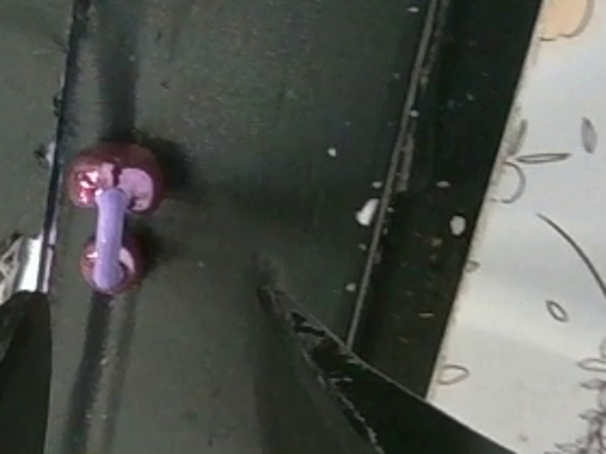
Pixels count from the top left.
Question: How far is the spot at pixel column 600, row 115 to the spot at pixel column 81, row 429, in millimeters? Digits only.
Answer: 116

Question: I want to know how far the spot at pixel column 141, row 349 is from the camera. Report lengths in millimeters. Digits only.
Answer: 185

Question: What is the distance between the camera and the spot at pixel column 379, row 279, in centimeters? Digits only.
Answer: 17.2

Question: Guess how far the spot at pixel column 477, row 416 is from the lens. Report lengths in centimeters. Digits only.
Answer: 17.4

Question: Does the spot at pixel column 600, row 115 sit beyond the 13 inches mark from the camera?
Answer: No

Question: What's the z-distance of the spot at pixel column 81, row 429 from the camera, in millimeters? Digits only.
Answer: 193

